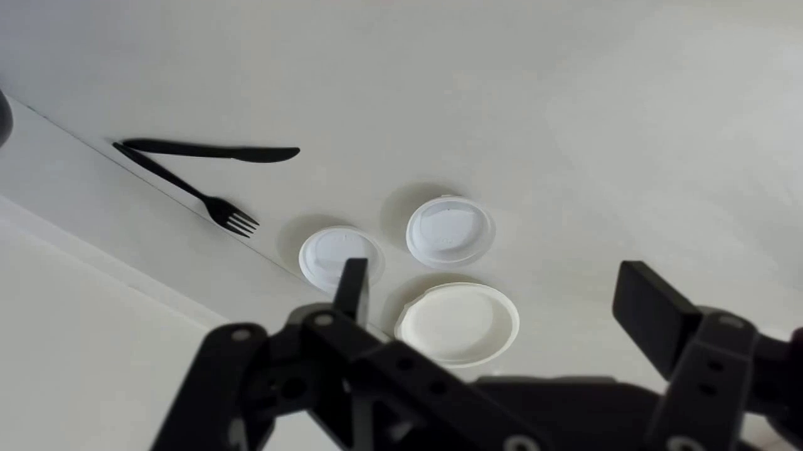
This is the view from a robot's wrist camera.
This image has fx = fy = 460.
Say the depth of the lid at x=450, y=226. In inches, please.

Approximately 19.0 in.

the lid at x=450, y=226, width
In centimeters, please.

Approximately 9.3 cm.

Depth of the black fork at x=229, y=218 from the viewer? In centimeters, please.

Approximately 46.7 cm.

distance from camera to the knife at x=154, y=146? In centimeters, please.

Approximately 43.0 cm.

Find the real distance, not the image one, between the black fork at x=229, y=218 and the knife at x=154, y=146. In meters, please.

Approximately 0.095 m.

